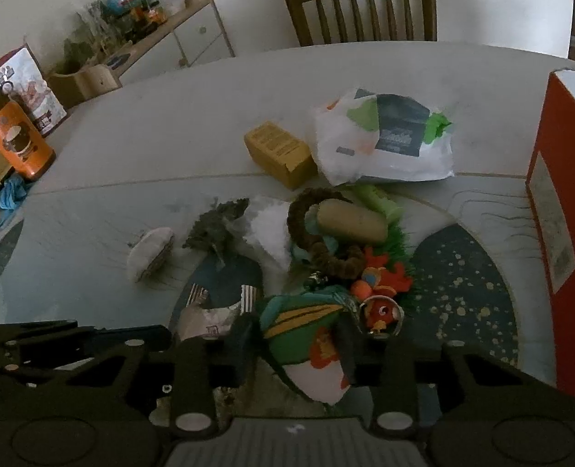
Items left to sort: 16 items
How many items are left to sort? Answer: 16 items
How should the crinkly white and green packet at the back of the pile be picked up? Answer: Pinch it gently by an edge.
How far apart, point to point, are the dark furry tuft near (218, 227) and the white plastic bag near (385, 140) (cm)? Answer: 14.4
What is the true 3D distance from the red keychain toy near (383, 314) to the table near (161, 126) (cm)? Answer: 42.1
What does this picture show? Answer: A black gripper is reaching toward a pile of small mixed items, including crinkly packets and a brown scrunchie-like ring, on a grey wooden table.
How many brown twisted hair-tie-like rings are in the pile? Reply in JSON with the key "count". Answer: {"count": 1}
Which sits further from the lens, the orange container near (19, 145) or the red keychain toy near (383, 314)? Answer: orange container
